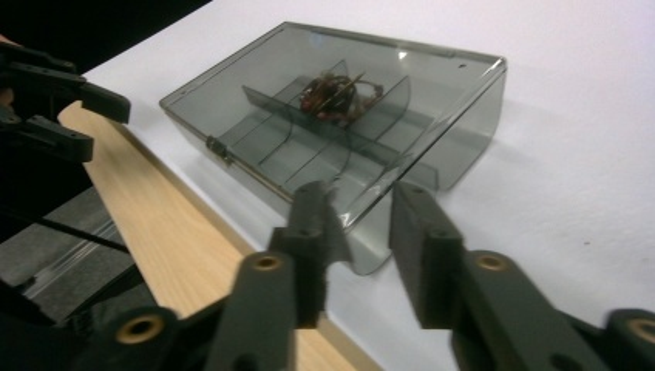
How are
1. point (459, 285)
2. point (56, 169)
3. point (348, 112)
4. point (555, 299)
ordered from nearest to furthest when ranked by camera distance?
1. point (459, 285)
2. point (555, 299)
3. point (348, 112)
4. point (56, 169)

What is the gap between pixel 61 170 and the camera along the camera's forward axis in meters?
1.275

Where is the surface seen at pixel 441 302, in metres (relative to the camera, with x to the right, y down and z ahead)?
(0.026, 0.026, 0.075)

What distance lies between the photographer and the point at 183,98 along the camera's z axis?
0.239 metres

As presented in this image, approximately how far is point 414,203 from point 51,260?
1602mm

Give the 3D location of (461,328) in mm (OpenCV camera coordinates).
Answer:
(28, 30, 69)

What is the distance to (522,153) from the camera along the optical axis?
0.611 ft

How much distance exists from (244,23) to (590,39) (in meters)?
0.375

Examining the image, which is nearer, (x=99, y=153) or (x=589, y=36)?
(x=589, y=36)

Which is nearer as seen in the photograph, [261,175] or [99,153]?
[261,175]

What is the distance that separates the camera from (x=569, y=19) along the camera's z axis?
25.8cm

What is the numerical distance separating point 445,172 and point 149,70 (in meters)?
0.411

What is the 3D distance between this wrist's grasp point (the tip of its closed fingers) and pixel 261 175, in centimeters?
6.3

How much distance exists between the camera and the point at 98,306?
1.255 ft

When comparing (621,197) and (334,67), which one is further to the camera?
(334,67)

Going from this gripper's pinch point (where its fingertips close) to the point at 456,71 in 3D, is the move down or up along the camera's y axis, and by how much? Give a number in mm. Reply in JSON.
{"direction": "up", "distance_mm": 73}

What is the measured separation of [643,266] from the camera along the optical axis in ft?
0.442

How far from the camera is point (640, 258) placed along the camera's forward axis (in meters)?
0.137

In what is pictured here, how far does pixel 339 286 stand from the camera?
163 millimetres

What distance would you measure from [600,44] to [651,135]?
0.305 ft

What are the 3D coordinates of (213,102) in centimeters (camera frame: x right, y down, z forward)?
(-8.6, -6.4, 25.7)

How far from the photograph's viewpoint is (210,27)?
0.470 metres

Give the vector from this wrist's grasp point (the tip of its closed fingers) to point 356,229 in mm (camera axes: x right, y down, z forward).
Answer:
(2, 7, 7)

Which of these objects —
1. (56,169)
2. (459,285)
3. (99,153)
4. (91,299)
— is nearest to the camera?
(459,285)

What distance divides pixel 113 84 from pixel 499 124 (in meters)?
0.450

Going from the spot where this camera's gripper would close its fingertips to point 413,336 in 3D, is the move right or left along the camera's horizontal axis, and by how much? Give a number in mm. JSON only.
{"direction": "right", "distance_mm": 27}

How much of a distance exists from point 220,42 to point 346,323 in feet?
1.281
